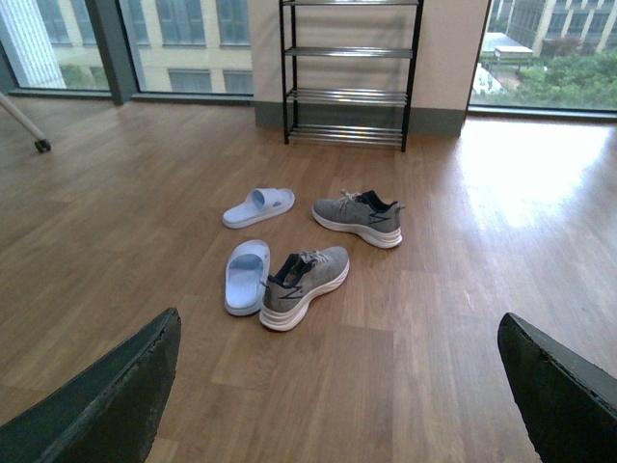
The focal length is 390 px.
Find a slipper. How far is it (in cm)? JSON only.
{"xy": [264, 203], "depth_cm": 107.7}
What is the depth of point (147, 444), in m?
0.084
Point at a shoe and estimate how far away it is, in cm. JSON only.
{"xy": [311, 274], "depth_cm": 76.3}
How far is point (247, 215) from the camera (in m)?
1.059
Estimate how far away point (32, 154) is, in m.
1.526
